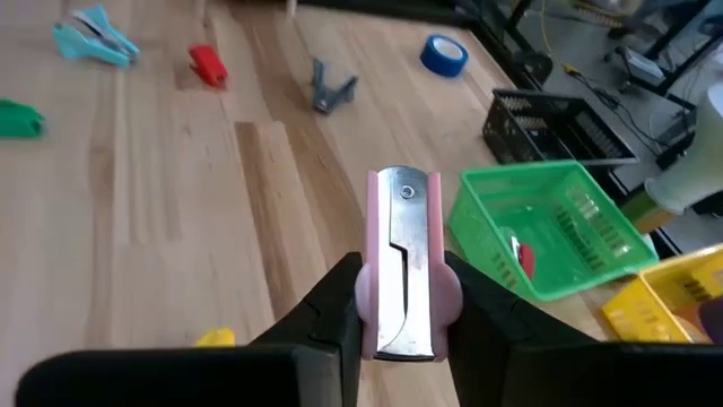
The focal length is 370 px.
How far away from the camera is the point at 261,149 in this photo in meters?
0.31

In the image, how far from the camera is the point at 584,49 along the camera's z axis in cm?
337.7

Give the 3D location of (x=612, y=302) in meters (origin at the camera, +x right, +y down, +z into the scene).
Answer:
(0.207, 0.083, 0.310)

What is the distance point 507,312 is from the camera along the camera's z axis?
6.9cm

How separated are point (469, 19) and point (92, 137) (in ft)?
1.84

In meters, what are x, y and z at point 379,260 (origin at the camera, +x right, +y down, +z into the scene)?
(0.002, 0.014, 0.094)

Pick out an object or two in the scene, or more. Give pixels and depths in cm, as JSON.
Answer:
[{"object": "rounded pink side grips", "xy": [364, 296], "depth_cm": 8.5}, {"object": "pink stapler remover", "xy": [402, 244], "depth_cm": 9.5}]

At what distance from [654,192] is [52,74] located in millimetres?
512

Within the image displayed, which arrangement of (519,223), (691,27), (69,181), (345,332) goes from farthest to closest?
(691,27) > (519,223) > (69,181) > (345,332)

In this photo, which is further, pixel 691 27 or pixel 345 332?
pixel 691 27

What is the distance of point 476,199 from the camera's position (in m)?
0.28

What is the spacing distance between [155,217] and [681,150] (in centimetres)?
319.0

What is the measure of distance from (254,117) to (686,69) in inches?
154.41

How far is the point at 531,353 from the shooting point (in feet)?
0.17

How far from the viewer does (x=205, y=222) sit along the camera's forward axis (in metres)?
0.26

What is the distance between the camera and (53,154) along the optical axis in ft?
0.82

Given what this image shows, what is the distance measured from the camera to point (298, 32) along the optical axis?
44.3cm

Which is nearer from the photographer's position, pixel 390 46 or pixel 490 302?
pixel 490 302
